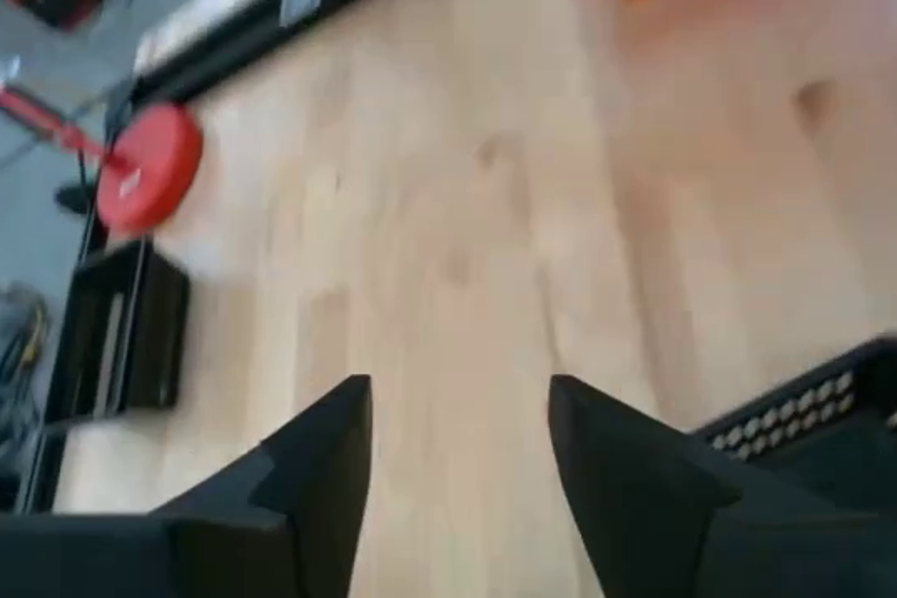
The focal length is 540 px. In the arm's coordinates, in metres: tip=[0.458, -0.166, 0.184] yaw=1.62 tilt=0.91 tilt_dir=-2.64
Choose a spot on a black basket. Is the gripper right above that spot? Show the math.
Black basket: pixel (839, 431)
Going straight down, the gripper lands at: (627, 490)
Offset right in the image: about 0.087 m
Offset up in the image: about 0.017 m
Image right, in the arm's axes = (cos(yaw), sin(yaw)) = (cos(1.62), sin(1.62)) = (-0.049, 0.999)
Image up, in the arm's axes = (-sin(yaw), cos(yaw)) = (-0.999, -0.049)
Move = offset right * image right + offset up * image up = 0.087 * (-0.049, 0.999) + 0.017 * (-0.999, -0.049) = (-0.021, 0.086) m
Goal = tip + move = (0.458, -0.166) + (-0.021, 0.086) = (0.437, -0.080) m
Length of the move = sqrt((-0.021)^2 + 0.086^2) = 0.089 m
Lined up (within 0.02 m)? 0.089 >= 0.02, so no
